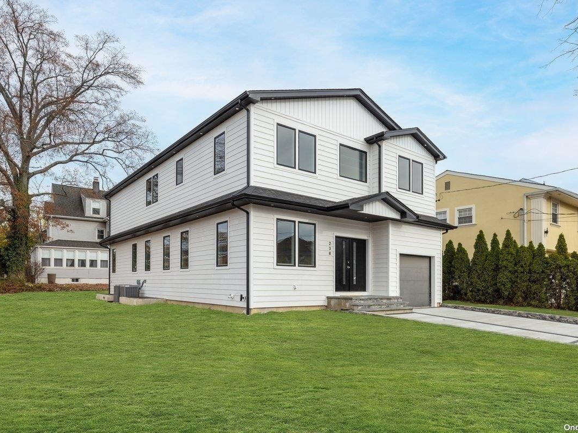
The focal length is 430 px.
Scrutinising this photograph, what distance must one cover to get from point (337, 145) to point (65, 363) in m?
10.5

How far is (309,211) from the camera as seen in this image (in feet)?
42.3

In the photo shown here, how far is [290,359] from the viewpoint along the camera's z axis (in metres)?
6.81

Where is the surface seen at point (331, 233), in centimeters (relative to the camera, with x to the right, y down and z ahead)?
(136, 54, 1373)

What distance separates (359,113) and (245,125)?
4992 millimetres

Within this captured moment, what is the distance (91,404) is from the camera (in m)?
4.44

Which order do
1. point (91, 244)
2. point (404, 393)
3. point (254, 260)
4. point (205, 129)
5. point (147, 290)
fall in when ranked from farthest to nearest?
1. point (91, 244)
2. point (147, 290)
3. point (205, 129)
4. point (254, 260)
5. point (404, 393)

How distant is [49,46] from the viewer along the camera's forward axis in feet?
95.9

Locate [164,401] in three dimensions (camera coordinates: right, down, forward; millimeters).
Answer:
(-1299, 1938, 4526)

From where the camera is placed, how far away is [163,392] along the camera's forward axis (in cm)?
488

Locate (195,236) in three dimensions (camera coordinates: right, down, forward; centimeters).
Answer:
(-322, 70, 1494)

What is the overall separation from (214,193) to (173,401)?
32.4ft

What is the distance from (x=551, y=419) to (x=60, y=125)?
1291 inches

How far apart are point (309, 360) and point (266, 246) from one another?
561cm

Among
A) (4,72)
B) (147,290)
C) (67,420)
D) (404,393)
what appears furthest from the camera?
(4,72)

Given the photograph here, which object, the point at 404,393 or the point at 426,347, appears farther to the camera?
the point at 426,347

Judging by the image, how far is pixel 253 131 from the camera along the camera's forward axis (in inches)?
482

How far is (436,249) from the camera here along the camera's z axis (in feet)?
55.2

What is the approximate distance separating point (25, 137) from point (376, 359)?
97.5 ft

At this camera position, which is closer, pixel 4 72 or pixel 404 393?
pixel 404 393

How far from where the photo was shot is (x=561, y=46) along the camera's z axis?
5.95 metres

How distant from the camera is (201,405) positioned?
439 centimetres

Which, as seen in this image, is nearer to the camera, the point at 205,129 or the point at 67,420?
the point at 67,420
